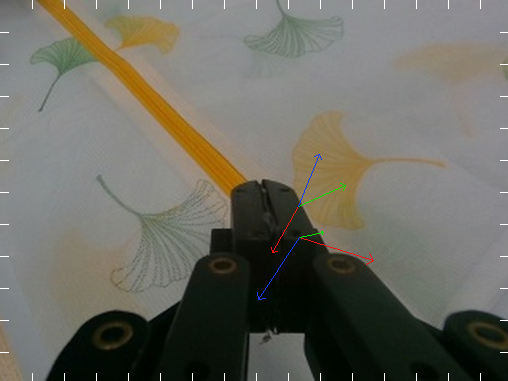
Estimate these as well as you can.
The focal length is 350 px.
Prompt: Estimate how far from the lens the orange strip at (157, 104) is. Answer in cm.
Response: Around 17.2 cm.

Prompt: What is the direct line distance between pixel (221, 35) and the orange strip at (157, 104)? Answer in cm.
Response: Around 5.5 cm.

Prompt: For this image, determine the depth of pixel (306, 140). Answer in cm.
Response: Around 15.4 cm.

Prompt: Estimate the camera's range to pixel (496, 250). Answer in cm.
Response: Around 13.0 cm.

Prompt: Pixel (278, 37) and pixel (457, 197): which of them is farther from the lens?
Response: Pixel (278, 37).

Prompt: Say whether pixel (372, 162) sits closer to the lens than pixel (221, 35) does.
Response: Yes.

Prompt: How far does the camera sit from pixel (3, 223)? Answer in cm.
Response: Around 14.9 cm.

